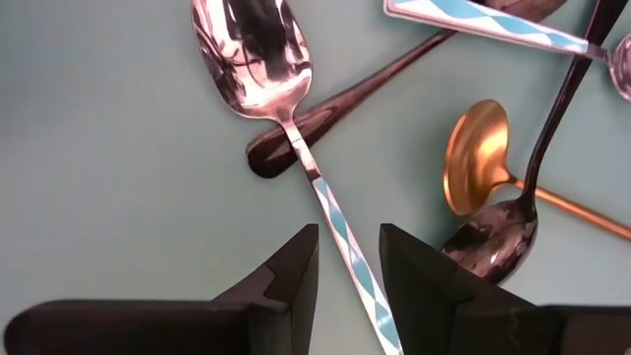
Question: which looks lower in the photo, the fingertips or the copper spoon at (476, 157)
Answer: The fingertips.

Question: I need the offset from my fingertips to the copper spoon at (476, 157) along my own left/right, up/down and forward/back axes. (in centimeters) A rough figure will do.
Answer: 6 centimeters right, then 2 centimeters up, then 4 centimeters forward.

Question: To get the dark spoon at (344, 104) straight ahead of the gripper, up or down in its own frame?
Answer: Up.

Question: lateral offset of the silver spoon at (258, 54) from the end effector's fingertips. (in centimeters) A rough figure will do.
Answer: 3 centimeters left.

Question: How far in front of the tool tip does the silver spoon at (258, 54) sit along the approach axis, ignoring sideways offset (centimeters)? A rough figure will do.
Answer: Approximately 4 centimeters.

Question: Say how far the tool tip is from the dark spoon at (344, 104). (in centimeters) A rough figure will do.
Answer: Approximately 7 centimeters.

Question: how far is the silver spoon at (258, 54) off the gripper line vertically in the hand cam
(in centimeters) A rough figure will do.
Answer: 6 centimeters up.

